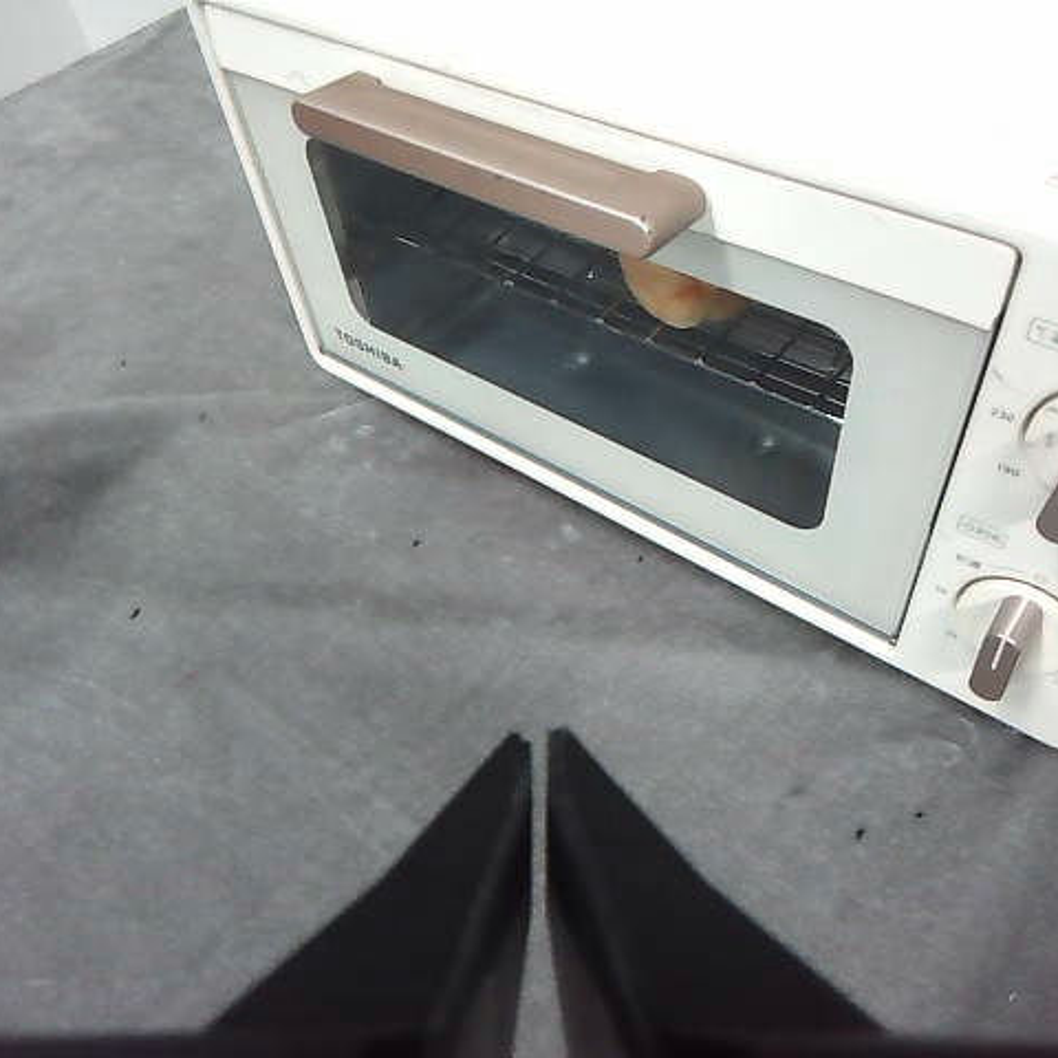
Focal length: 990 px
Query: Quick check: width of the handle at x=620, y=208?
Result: 2.3 cm.
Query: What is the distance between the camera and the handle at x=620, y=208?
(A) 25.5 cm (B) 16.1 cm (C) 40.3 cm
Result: (A) 25.5 cm
